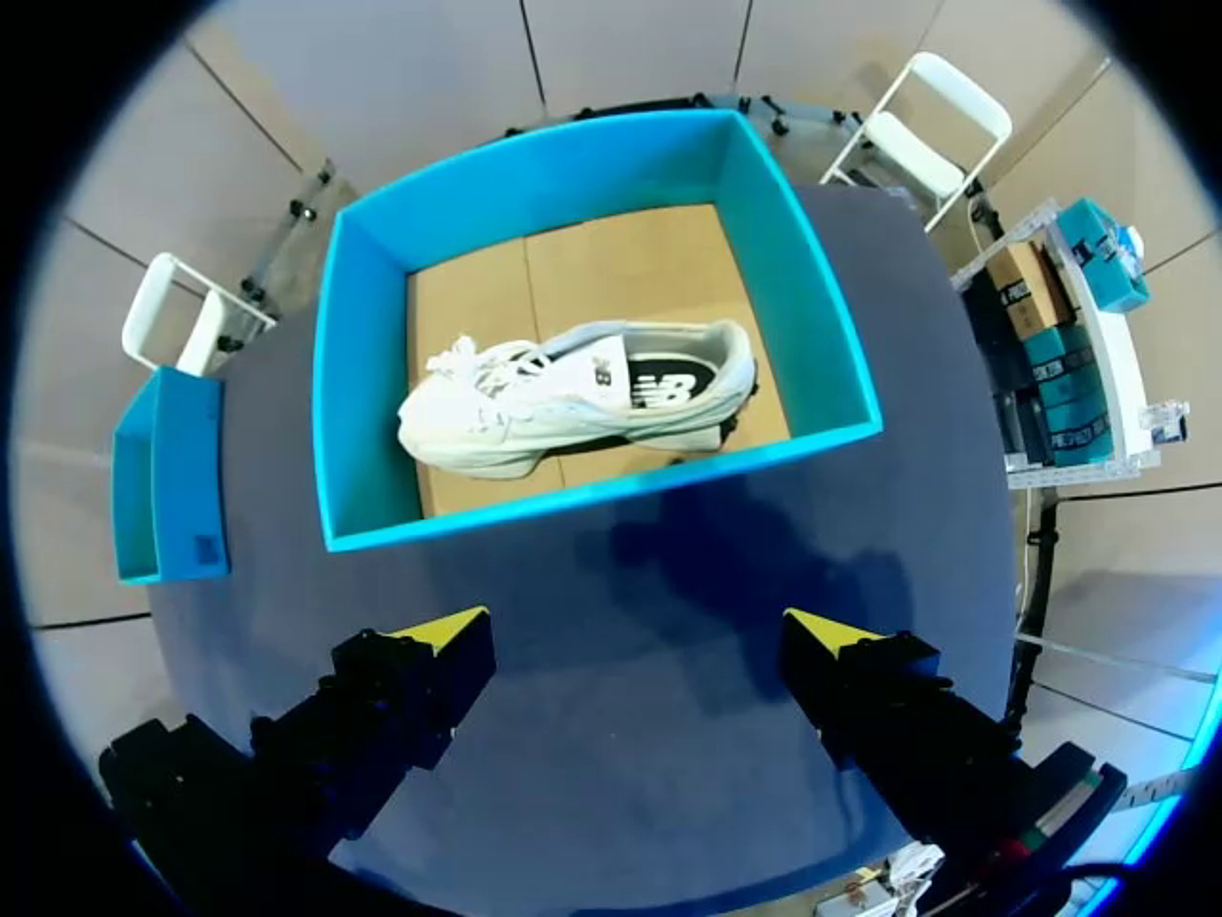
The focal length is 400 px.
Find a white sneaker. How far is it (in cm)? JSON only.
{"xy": [659, 386], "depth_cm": 31.2}
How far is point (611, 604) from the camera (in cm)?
34.3
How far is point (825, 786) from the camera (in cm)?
32.1
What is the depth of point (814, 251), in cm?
22.6
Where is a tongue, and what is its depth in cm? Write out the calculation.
Pixel: (592, 373)
Endpoints: (548, 372), (627, 372)
Apparent span = 627 - 548 = 79 px
Physical span ≈ 5.2 cm
Depth = focal length · physical span / apparent span = 400 · 5.2 / 79 = 26.3 cm
